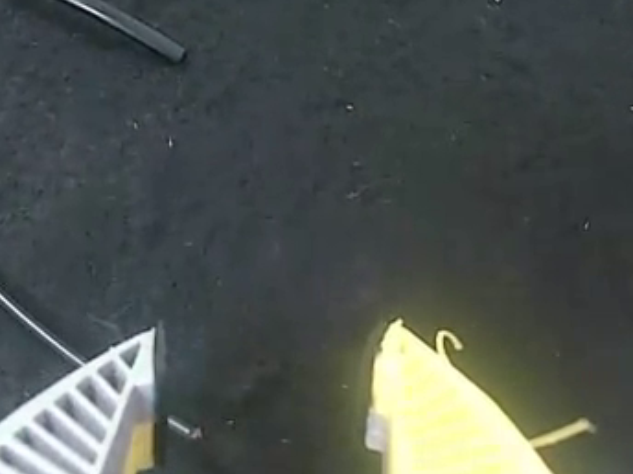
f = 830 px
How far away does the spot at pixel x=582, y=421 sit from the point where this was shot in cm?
18.4 centimeters.
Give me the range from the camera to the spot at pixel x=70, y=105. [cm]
19.1 centimeters.
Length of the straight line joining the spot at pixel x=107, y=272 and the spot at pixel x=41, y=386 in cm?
2.8 centimeters.
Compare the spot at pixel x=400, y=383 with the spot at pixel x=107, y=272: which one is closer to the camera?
The spot at pixel x=400, y=383.
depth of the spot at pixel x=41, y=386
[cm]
16.5 centimeters.
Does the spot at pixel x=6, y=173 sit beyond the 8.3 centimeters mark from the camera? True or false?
True.
